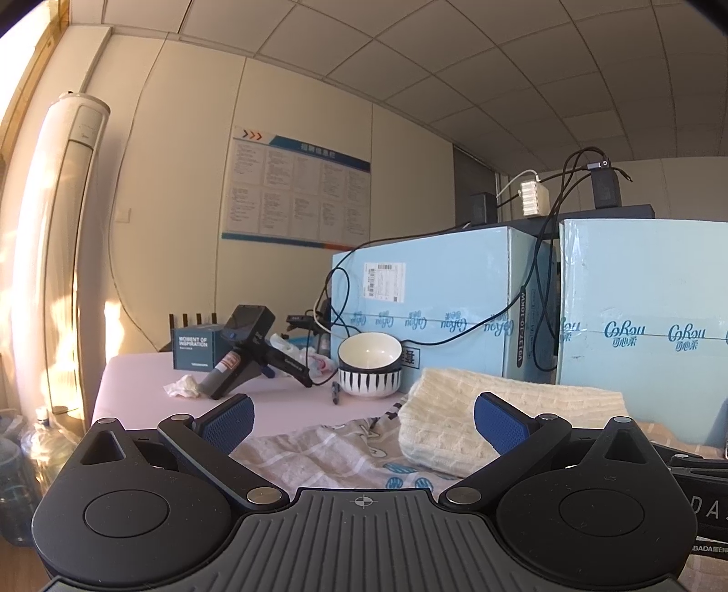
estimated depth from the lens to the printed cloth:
304 millimeters.
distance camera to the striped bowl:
597 millimeters.
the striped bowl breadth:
106 millimeters.
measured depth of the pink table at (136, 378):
569 millimeters.
